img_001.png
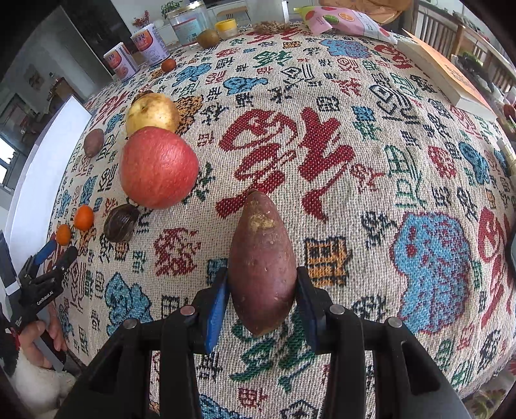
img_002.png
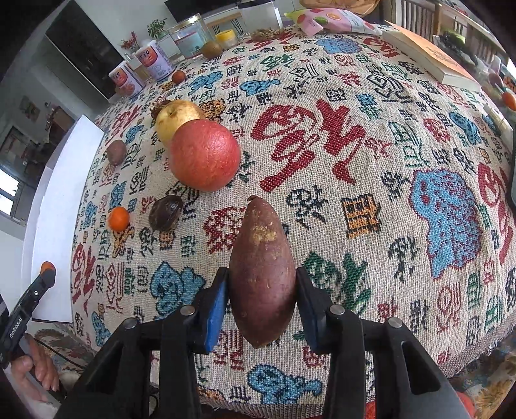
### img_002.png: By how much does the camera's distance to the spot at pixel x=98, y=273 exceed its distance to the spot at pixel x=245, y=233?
Around 104 mm.

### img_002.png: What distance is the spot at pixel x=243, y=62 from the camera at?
Around 281 mm.

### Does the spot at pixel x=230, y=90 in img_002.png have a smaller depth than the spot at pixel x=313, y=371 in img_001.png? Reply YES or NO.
NO.

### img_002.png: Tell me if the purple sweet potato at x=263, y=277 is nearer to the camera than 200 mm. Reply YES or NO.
YES.

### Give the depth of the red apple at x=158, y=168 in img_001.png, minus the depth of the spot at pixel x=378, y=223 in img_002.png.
-23 mm.

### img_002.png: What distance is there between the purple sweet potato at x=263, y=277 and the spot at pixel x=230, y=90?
Around 279 mm.

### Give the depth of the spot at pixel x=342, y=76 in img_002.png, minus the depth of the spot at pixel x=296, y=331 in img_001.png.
74 mm.

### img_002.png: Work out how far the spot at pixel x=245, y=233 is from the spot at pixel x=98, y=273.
Around 263 mm.

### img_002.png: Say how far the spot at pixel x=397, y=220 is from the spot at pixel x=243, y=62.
Around 359 mm.

